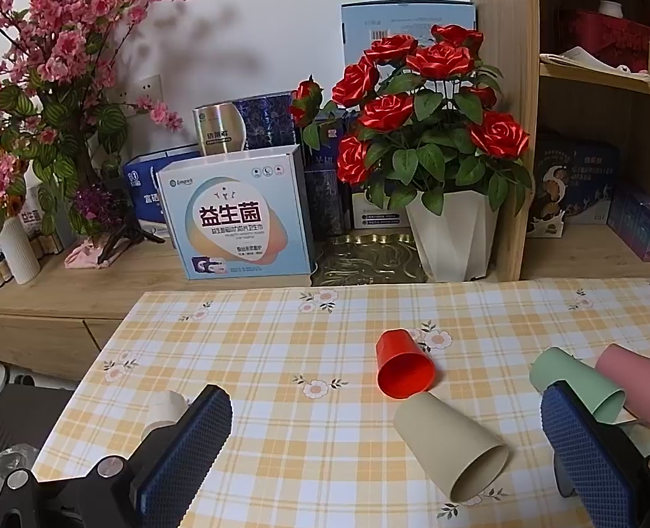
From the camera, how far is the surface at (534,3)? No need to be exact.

Roughly 14 inches.

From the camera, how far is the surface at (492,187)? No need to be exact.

Roughly 18 inches.

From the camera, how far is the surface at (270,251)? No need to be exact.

Roughly 29 inches.

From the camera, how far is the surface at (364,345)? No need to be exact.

Roughly 20 inches.

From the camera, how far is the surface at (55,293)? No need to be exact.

Roughly 34 inches.

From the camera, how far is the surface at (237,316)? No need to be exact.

Roughly 24 inches.

